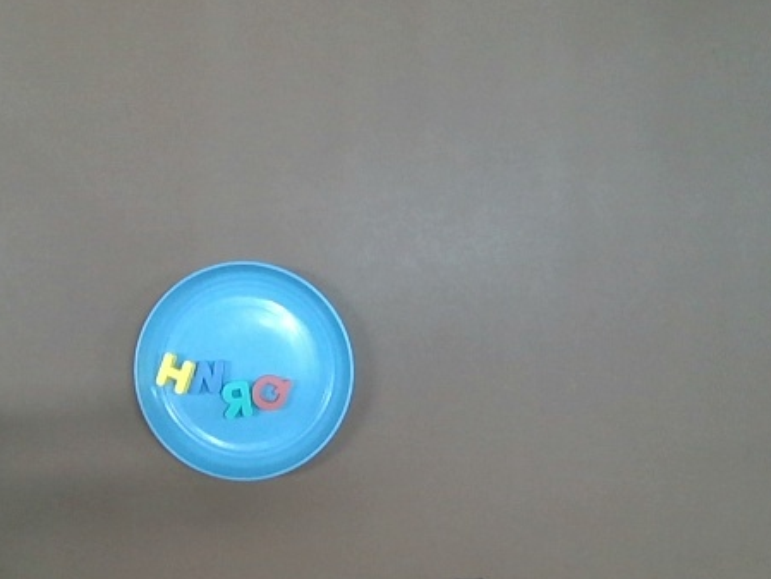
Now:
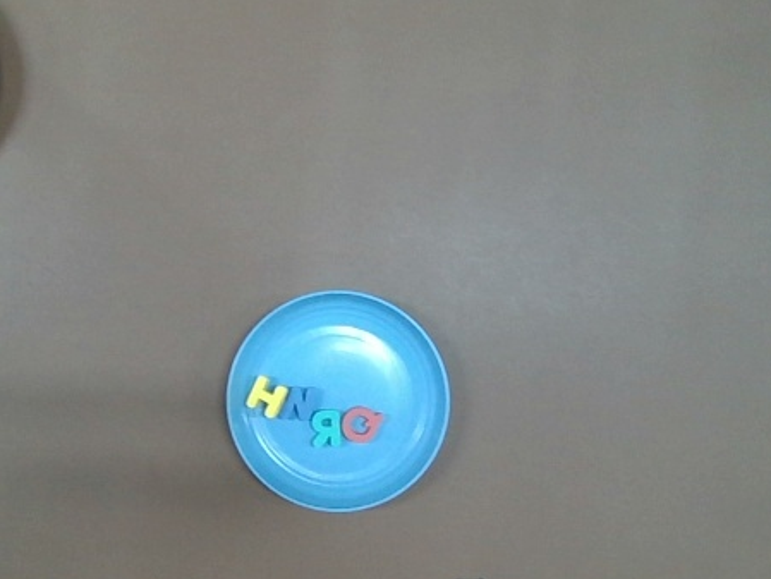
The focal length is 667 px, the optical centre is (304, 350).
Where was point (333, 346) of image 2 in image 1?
[237, 317]
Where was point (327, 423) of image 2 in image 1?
[237, 394]
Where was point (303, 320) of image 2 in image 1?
[204, 294]
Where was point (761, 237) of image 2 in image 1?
[639, 177]
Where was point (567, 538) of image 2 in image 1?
[481, 485]
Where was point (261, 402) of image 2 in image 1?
[170, 380]
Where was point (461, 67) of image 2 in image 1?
[338, 31]
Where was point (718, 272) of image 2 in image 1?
[602, 214]
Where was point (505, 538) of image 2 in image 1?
[422, 490]
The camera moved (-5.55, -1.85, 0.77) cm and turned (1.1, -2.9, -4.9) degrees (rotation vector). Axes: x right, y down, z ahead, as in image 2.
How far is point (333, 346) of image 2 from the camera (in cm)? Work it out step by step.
Same point in image 1: (237, 317)
Lens distortion: small
Corrected for the turn = (237, 317) rotated by (-1.1, 2.9, 4.9) degrees = (273, 326)
Shift in x = 273 - 333 = -60 px
Pixels from centre = 273 - 304 = -31 px
Depth = (focal length · move right - pixels from centre · move ahead) / shift = (667 · (-5.55) - (-31) · 0.77) / (-60) = (-3701.85 - (-23.87)) / (-60) = -3677.98 / (-60) = 61.3 cm
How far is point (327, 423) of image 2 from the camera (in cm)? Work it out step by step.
Same point in image 1: (237, 394)
Lens distortion: small
Corrected for the turn = (237, 394) rotated by (-1.1, 2.9, 4.9) degrees = (267, 402)
Shift in x = 267 - 327 = -60 px
Pixels from centre = 267 - 304 = -37 px
Depth = (focal length · move right - pixels from centre · move ahead) / shift = (667 · (-5.55) - (-37) · 0.77) / (-60) = (-3701.85 - (-28.49)) / (-60) = -3673.36 / (-60) = 61.2 cm
